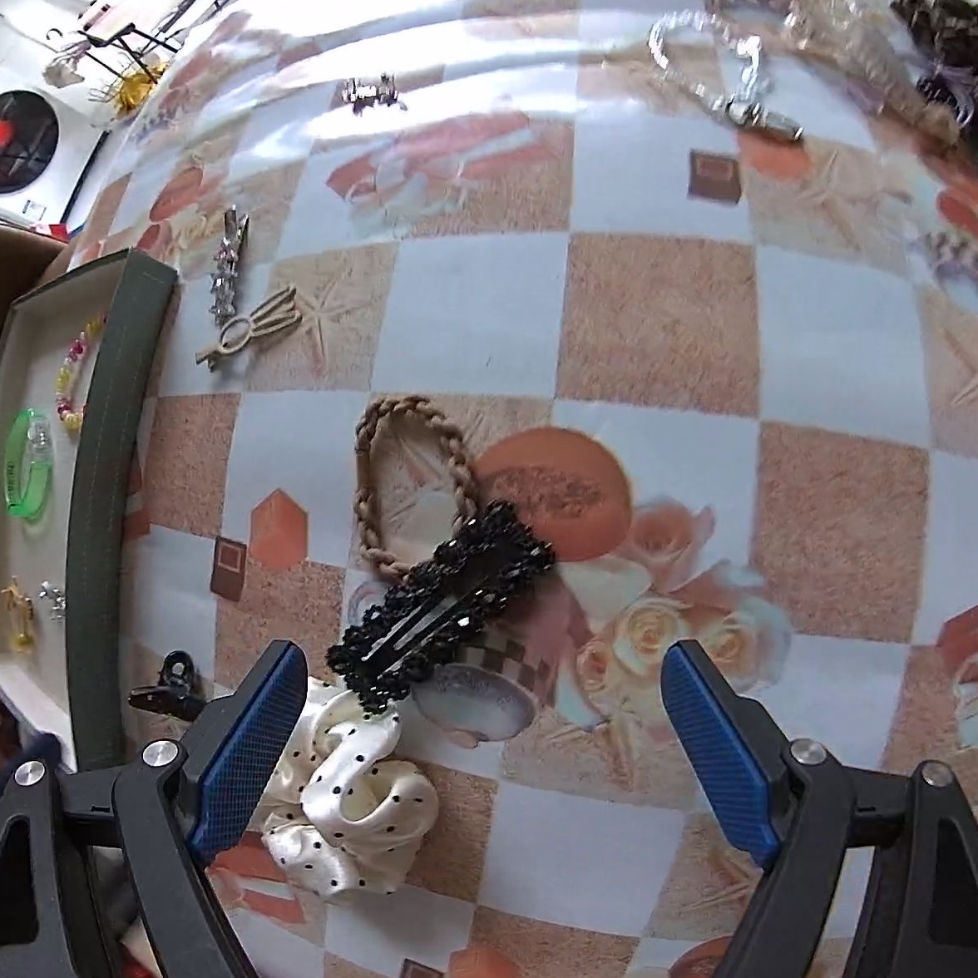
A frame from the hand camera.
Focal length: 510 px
Q1. narrower than 1.8 cm, the black beaded clip seen at 447,595?
A1. no

Q2. So how far away from us is the black beaded clip seen at 447,595 in this picture?
A2. 15.5 cm

